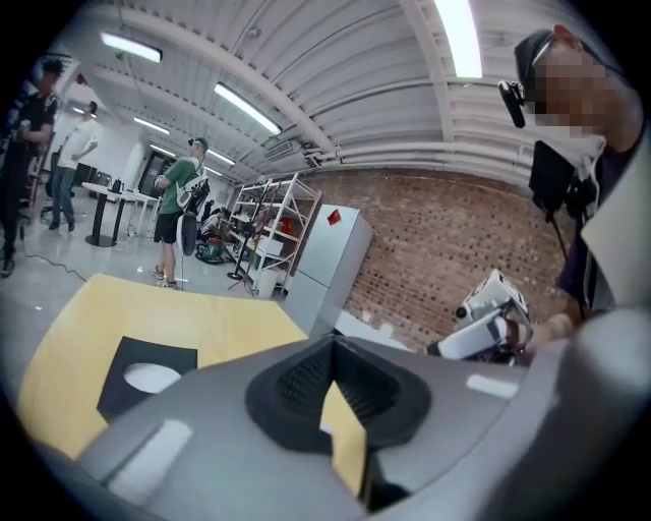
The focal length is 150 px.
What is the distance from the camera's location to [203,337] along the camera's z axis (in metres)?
0.26

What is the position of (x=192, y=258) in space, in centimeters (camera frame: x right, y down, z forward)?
(-249.6, -1.2, 226.4)

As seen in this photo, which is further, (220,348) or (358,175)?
(358,175)

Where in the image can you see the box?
(154, 375)

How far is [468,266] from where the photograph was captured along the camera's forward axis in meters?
1.23

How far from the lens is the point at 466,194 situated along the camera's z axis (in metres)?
1.32

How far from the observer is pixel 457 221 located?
53.49 inches

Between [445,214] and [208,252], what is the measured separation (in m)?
3.85

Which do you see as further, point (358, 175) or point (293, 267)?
point (293, 267)

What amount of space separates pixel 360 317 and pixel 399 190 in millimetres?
1736

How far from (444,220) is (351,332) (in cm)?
174.1

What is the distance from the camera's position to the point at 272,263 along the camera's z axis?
2.61 metres

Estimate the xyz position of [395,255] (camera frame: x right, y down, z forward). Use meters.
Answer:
(0.780, -0.044, 1.733)

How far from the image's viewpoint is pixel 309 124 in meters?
1.92

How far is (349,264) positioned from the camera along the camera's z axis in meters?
1.68

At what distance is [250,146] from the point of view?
3.06 metres

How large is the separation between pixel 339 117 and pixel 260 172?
157.86 inches

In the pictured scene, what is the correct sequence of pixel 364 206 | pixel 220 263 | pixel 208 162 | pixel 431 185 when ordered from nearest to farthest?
pixel 431 185 → pixel 364 206 → pixel 220 263 → pixel 208 162
